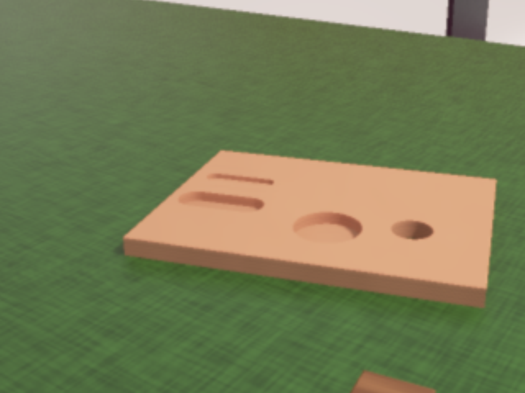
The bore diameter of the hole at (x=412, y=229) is 2 centimeters.
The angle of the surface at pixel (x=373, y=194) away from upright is 90 degrees.
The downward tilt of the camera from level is 24 degrees.
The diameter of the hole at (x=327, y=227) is 4 centimeters.
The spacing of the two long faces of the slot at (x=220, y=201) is 2 centimeters.
